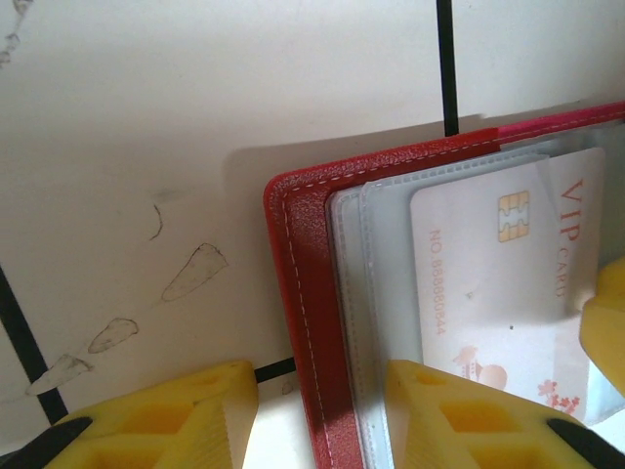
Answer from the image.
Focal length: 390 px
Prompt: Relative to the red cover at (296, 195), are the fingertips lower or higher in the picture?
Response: Lower

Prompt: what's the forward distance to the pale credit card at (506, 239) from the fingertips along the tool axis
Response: Around 1.5 centimeters

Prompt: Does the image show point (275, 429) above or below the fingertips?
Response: Below

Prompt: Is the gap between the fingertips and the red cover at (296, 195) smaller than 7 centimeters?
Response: Yep

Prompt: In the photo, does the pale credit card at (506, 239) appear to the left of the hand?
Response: Nope

